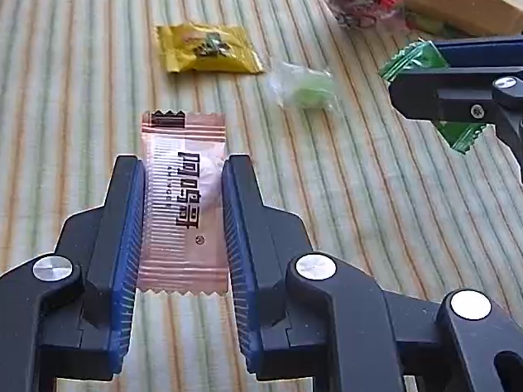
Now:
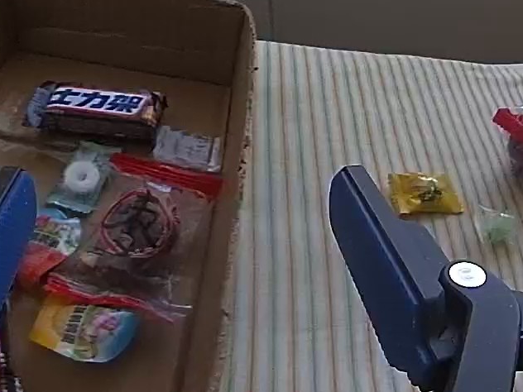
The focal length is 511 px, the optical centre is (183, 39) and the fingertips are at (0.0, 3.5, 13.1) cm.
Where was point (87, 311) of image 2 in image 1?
out of view
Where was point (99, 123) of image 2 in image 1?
out of view
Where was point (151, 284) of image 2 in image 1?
out of view
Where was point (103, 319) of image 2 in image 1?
out of view
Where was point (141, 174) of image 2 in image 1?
out of view
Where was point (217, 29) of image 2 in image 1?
out of view
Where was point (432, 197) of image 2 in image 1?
[214, 52]
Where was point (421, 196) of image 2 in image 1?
[197, 51]
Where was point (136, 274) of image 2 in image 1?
out of view
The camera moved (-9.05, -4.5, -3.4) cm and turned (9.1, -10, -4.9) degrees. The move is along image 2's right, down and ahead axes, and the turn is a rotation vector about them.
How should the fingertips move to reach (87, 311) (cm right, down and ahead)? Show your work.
Same point in image 1: out of view, so can't triangulate
Depth ≈ 18.1 cm
Right of the camera ≈ -3.8 cm
Down from the camera ≈ 10.9 cm
Offset = (right, down, depth) − fingertips = (-3.8, 10.9, 18.1) − (0.0, 3.5, 13.1) = (-3.8, 7.4, 5.0) cm
Is that point where the fingertips would close? no
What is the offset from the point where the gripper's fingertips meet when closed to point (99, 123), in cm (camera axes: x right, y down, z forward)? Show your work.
Same point in image 1: out of view, so can't triangulate
Depth ≈ 27.0 cm
Right of the camera = (x − centre x) × depth ÷ focal length = (99 − 183) × 27.0 ÷ 511 = -4.4 cm
Down from the camera = (y − centre y) × depth ÷ focal length = (123 − 39) × 27.0 ÷ 511 = 4.4 cm
Offset = (right, down, depth) − fingertips = (-4.4, 4.4, 27.0) − (0.0, 3.5, 13.1) = (-4.4, 0.9, 13.9) cm
Is that point where the fingertips would close? no
